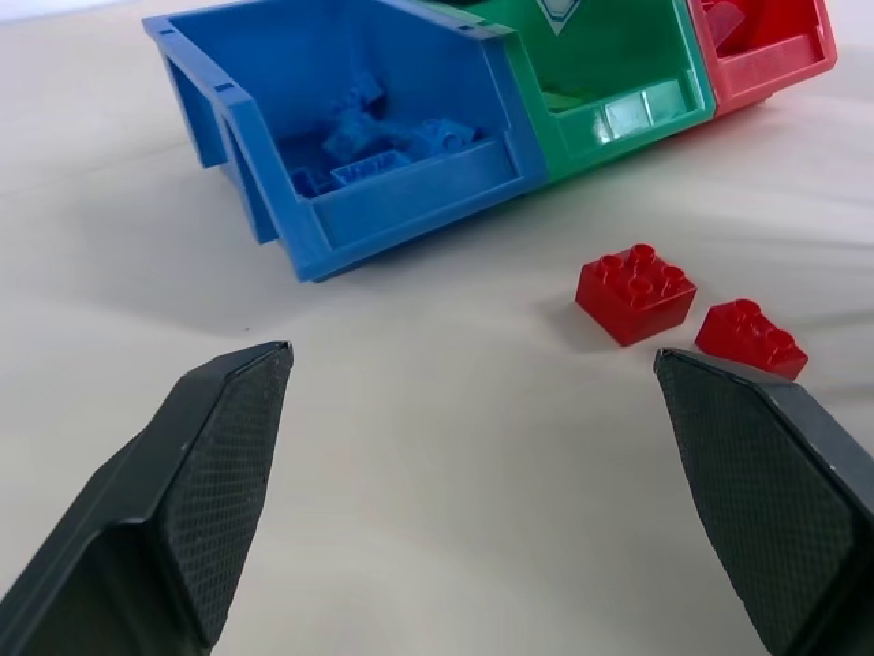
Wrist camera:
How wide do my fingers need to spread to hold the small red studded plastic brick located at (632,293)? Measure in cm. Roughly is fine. 4cm.
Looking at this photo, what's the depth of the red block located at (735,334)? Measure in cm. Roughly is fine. 20cm.
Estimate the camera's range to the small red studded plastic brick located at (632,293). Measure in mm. 212mm.
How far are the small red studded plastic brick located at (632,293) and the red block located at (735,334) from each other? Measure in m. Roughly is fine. 0.04m.
